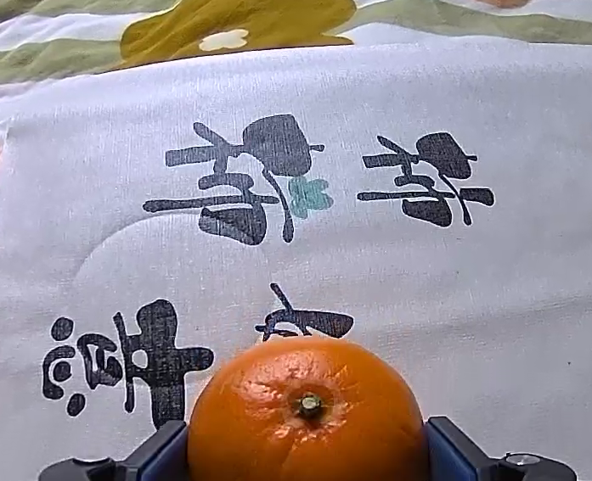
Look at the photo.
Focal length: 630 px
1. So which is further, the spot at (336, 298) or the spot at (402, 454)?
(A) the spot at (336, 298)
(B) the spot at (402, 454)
A
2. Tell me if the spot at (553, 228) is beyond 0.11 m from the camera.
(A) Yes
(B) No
A
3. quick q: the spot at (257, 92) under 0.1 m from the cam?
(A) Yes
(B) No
B
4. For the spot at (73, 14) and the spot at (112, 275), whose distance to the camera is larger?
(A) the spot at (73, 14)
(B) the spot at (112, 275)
A
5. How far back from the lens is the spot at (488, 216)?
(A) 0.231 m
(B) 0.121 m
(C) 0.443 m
A
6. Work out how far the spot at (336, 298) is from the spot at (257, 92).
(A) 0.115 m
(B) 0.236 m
A
